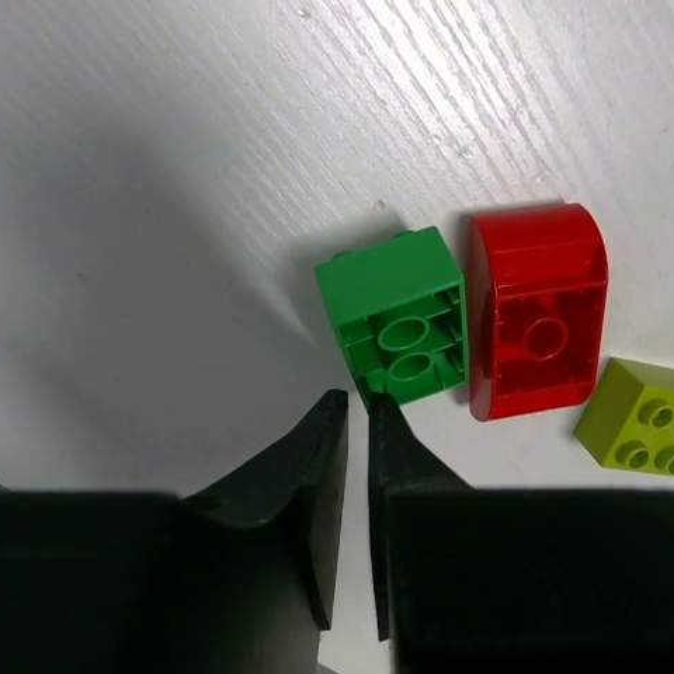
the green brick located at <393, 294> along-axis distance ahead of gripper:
0.8 cm.
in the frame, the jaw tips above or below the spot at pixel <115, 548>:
Above.
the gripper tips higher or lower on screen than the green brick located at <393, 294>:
Lower.
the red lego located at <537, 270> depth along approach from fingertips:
2.1 cm.
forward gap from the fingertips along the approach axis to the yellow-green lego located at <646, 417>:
0.8 cm.
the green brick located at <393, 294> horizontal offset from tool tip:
0.9 cm to the right.
